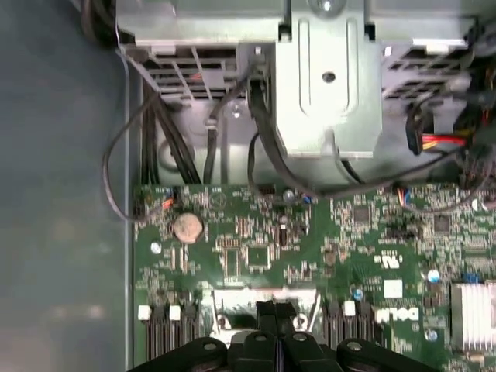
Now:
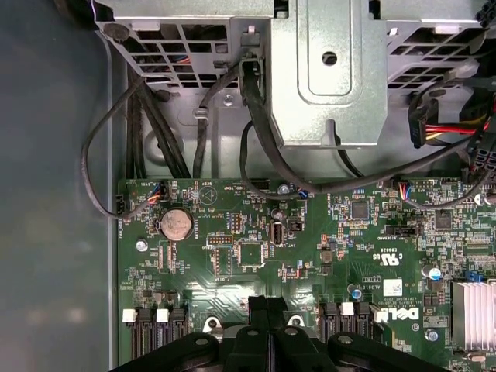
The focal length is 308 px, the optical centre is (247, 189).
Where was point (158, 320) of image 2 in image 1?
[171, 317]
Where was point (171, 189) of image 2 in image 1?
[183, 195]
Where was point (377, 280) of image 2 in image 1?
[378, 281]
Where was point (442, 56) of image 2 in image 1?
[436, 71]
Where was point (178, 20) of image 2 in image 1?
[193, 45]
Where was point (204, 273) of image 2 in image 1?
[213, 273]
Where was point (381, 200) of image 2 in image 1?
[382, 205]
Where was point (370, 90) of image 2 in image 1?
[366, 104]
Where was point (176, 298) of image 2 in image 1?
[187, 297]
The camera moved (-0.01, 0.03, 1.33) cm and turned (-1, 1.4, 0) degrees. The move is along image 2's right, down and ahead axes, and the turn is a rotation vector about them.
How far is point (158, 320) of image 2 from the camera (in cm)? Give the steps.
In image 1: (171, 317)
Lens distortion: small
Corrected for the turn = (171, 317) rotated by (1, -1.4, 0) degrees = (164, 312)
Parallax in y = 312 - 320 = -8 px, too small to triangulate
Depth ~ 18.6 cm
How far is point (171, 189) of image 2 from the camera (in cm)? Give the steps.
In image 1: (183, 195)
Lens distortion: small
Corrected for the turn = (183, 195) rotated by (1, -1.4, 0) degrees = (175, 190)
Parallax in x = 175 - 171 = 4 px, too small to triangulate
Depth ~ 20.4 cm
